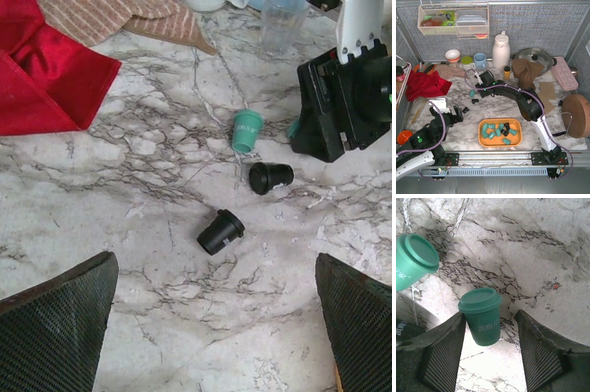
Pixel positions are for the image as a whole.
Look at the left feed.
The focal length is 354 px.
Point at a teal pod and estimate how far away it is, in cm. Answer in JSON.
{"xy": [246, 132], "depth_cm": 39.9}
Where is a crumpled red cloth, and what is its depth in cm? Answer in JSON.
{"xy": [3, 72], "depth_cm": 35.9}
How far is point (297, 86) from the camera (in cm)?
47.6
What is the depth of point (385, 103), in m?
0.30
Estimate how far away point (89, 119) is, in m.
0.41
